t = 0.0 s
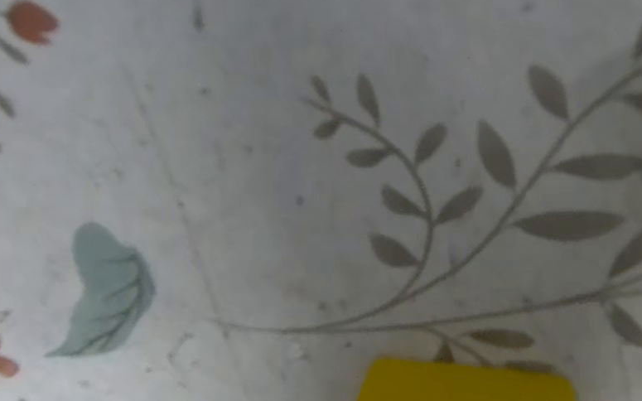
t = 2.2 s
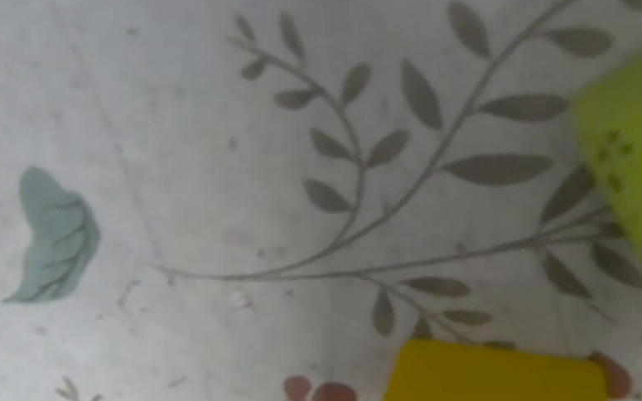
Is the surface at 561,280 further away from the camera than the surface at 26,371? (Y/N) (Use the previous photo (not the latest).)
N
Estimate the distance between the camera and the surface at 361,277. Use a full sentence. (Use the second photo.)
The surface at 361,277 sits 8.2 cm from the camera.
